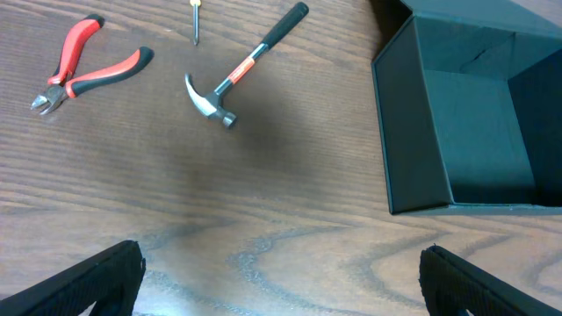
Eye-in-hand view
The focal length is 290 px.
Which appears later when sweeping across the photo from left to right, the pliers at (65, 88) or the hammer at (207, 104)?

the hammer

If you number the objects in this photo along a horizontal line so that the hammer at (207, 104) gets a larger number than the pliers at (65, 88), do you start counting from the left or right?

left

